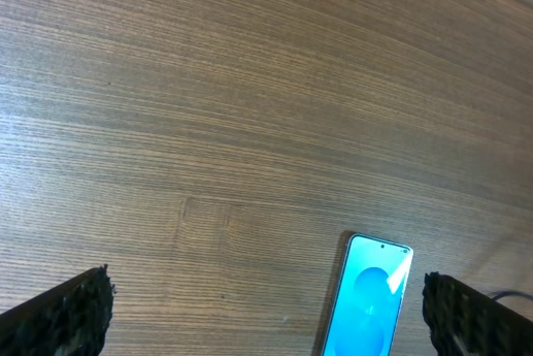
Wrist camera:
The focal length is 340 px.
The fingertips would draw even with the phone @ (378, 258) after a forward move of 17.6 centimetres.
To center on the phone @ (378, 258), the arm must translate right.
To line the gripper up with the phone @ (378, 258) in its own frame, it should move 9.8 centimetres right and 14.0 centimetres down.
